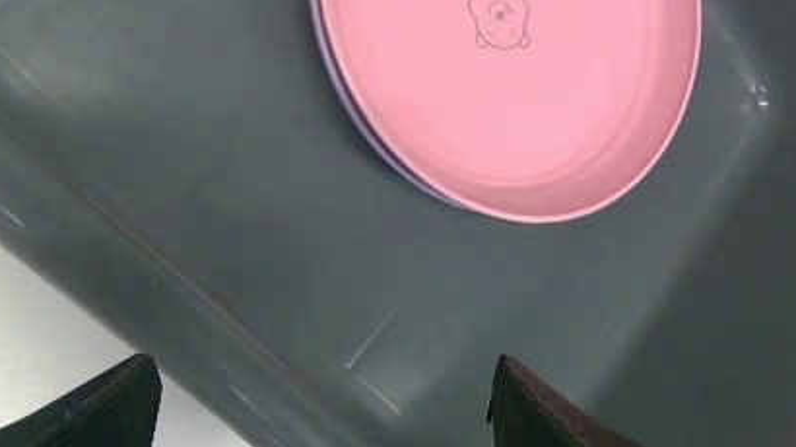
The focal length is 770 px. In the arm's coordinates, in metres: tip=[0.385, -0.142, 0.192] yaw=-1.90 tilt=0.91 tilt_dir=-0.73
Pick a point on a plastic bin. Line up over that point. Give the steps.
Plastic bin: at (68, 34)
Spot straight below the gripper: (256, 343)
Offset right in the image ≈ -0.026 m
Offset up in the image ≈ 0.100 m
Image right, in the arm's axes = (cos(yaw), sin(yaw)) = (cos(-1.90), sin(-1.90)) = (-0.323, -0.946)
Image up, in the arm's axes = (-sin(yaw), cos(yaw)) = (0.946, -0.323)
Move = offset right × image right + offset up × image up = -0.026 × (-0.323, -0.946) + 0.100 × (0.946, -0.323) = (0.103, -0.008) m
Target = tip + move = (0.385, -0.142) + (0.103, -0.008) = (0.488, -0.150) m
Distance to move = √(0.103² + (-0.008)²) = 0.103 m
Already lined up (within 0.02 m)? 0.103 ≥ 0.02, so no
